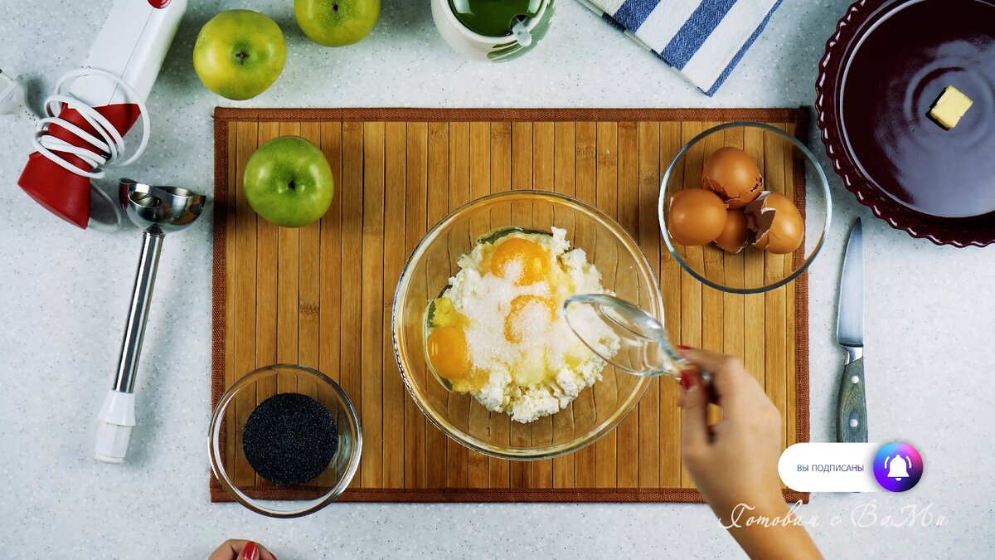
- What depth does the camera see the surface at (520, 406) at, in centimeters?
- 64.5 cm
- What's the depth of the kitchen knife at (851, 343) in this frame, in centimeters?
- 70.7 cm
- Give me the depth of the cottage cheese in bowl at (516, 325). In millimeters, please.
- 628 mm
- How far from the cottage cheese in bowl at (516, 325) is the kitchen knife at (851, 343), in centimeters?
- 27.5 cm
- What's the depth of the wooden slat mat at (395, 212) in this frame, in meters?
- 0.707 m
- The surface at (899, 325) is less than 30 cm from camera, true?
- nope
